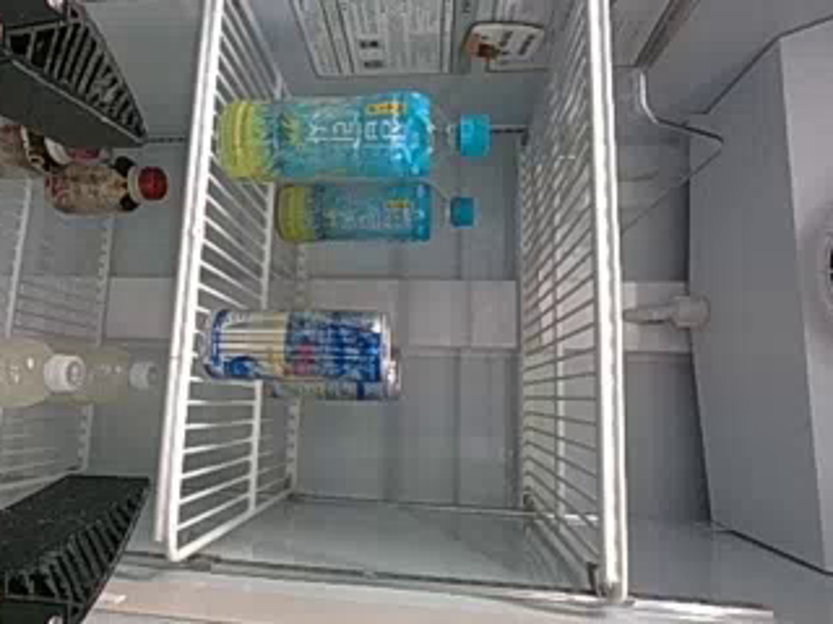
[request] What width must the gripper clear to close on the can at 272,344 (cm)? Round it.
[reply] 5 cm.
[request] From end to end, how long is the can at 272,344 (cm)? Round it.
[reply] 13 cm.
